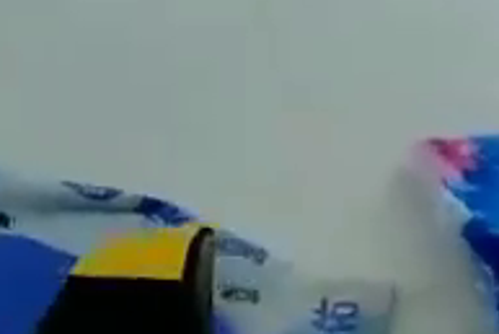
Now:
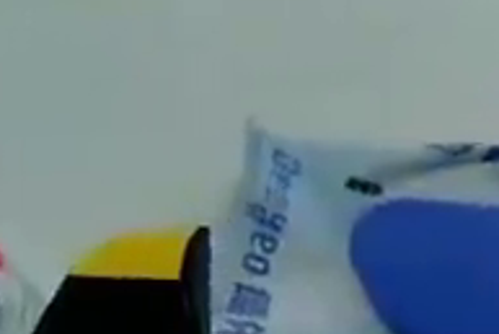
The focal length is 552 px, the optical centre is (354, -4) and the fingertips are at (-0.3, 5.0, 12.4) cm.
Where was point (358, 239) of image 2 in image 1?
out of view
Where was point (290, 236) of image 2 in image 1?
out of view
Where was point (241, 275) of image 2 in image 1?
out of view
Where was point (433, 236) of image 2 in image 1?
[33, 279]
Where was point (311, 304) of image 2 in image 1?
out of view
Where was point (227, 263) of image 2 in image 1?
out of view
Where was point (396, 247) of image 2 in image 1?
out of view
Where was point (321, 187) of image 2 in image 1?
out of view
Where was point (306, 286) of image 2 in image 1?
out of view
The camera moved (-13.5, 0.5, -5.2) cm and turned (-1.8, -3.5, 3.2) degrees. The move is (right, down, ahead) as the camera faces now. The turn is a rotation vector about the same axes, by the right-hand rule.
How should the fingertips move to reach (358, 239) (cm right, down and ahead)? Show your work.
Same point in image 1: out of view, so can't triangulate
Depth ~ 21.3 cm
Right of the camera ~ 0.1 cm
Down from the camera ~ 10.0 cm
Offset = (right, down, depth) - fingertips = (0.1, 10.0, 21.3) - (-0.3, 5.0, 12.4) = (0.4, 5.0, 8.9) cm
Would the fingertips close on that exact spot? no
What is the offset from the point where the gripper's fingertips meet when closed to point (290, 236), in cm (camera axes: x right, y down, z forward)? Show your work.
Same point in image 1: out of view, so can't triangulate
Depth ~ 20.5 cm
Right of the camera ~ -2.6 cm
Down from the camera ~ 9.6 cm
Offset = (right, down, depth) - fingertips = (-2.6, 9.6, 20.5) - (-0.3, 5.0, 12.4) = (-2.3, 4.6, 8.1) cm
Would the fingertips close on that exact spot? no
